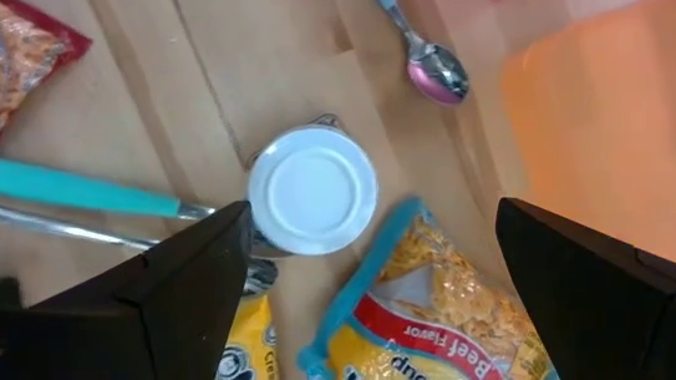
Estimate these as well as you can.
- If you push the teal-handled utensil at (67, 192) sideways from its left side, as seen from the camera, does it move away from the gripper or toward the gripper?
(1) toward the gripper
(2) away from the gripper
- 1
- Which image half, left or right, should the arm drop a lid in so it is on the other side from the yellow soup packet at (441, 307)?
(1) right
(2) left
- 2
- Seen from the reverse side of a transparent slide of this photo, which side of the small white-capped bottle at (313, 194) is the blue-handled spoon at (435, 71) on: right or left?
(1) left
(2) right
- 1
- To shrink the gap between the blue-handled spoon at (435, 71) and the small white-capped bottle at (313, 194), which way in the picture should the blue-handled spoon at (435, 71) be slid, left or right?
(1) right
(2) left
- 2
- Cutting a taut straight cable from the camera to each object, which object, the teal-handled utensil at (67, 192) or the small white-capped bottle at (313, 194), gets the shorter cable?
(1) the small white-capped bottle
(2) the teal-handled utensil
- 1
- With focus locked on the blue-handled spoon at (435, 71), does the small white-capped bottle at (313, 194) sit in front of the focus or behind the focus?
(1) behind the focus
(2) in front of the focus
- 2
